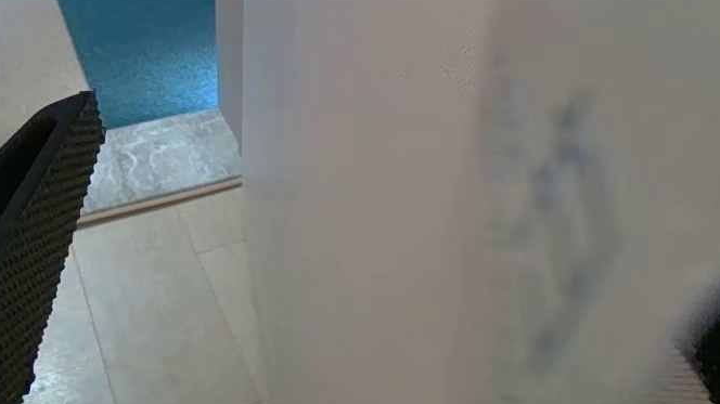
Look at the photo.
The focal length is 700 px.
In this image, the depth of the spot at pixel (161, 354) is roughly four feet.
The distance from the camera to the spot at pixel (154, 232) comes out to four feet.
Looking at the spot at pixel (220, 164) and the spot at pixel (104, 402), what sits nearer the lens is the spot at pixel (104, 402).
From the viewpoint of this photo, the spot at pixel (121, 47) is five feet away.
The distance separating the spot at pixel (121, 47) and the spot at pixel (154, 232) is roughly two feet.
